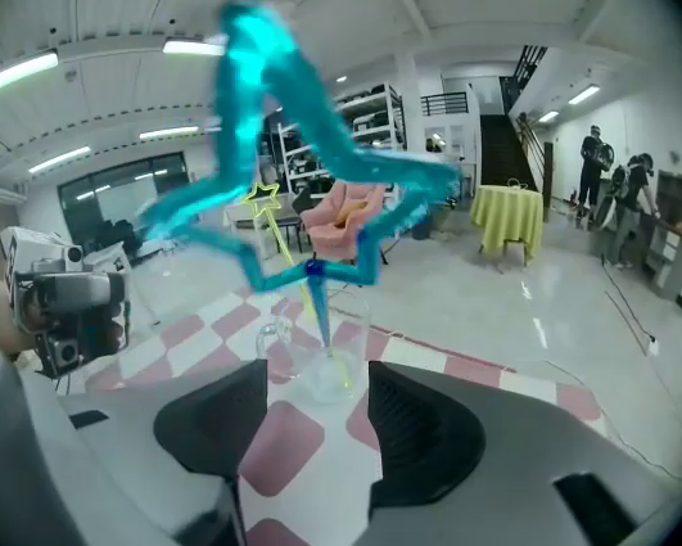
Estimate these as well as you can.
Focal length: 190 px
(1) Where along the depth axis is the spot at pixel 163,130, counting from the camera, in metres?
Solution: 2.210 m
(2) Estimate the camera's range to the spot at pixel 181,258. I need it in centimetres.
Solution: 292.1 cm
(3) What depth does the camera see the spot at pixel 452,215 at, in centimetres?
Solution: 248.0 cm
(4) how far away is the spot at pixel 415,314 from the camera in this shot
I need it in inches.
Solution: 49.2 in
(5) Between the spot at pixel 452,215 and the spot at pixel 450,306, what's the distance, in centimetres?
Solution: 177.2 cm
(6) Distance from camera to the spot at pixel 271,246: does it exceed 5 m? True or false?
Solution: False
